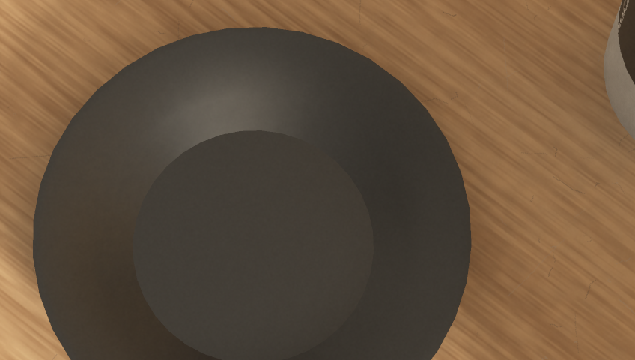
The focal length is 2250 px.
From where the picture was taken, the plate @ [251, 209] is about 786 millimeters away.
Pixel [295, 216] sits 785 millimeters from the camera.
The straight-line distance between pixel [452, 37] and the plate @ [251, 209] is 97 millimeters.
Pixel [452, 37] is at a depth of 809 millimeters.
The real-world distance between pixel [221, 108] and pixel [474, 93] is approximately 90 millimeters.
